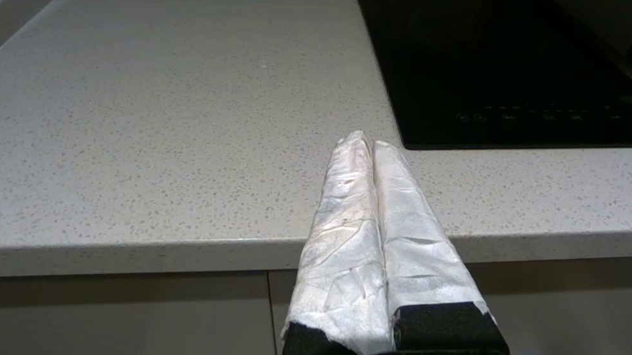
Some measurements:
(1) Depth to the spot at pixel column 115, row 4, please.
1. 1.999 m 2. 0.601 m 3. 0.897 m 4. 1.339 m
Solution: 2.
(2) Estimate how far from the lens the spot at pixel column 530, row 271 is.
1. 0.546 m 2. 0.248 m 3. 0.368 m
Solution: 3.
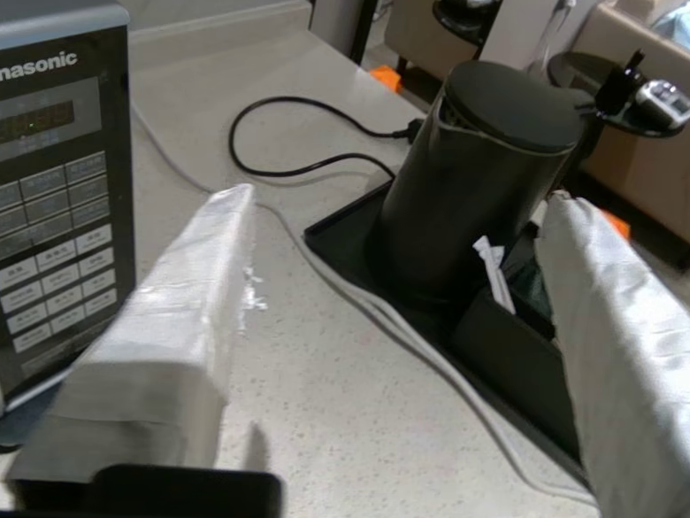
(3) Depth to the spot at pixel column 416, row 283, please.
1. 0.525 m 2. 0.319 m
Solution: 1.
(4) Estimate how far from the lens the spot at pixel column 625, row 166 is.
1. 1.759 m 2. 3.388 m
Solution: 1.
